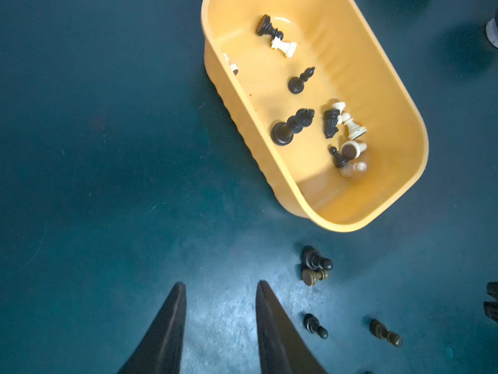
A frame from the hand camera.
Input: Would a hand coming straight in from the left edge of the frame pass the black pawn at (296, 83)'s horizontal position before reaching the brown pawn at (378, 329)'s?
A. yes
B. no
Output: A
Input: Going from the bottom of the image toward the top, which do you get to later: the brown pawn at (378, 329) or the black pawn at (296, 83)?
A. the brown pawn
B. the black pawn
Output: B
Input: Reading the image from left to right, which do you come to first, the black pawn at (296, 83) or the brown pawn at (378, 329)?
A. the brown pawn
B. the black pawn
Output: B
